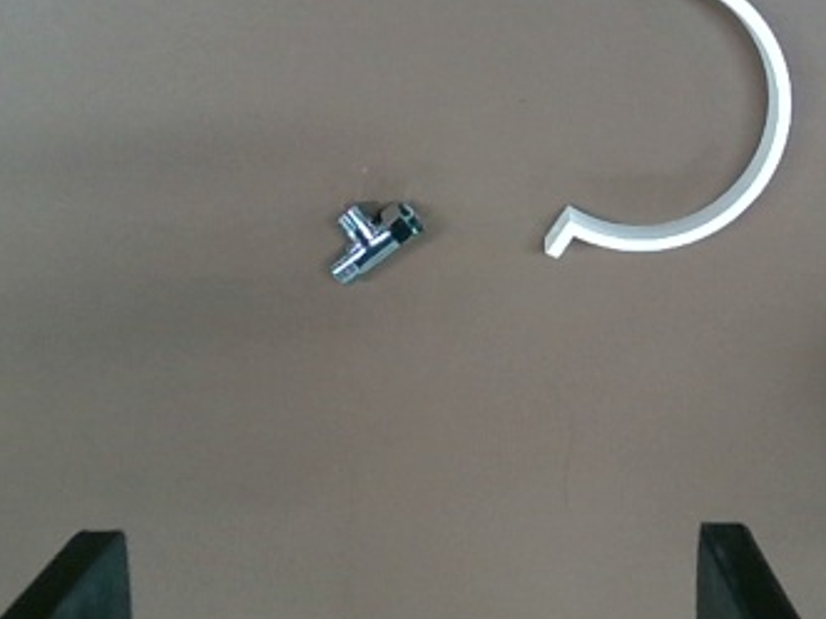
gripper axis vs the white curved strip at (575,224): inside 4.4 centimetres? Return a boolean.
false

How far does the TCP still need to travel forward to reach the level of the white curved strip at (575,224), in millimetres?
385 millimetres along the approach axis.

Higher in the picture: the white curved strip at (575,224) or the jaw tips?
The white curved strip at (575,224) is higher in the picture.

